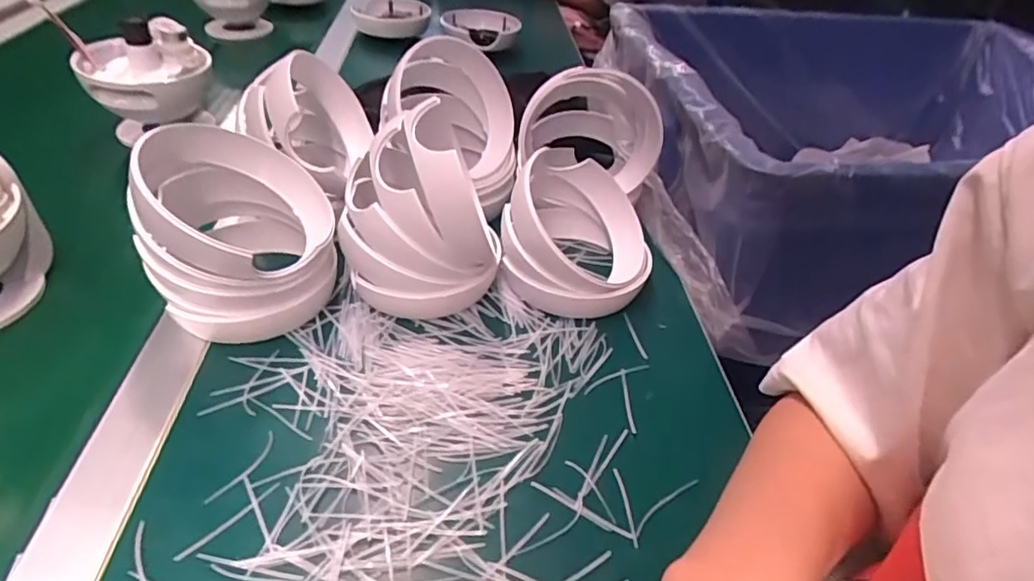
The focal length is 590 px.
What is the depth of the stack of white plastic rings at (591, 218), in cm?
45.0
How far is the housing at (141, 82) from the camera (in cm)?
58.9
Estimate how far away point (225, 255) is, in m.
0.34
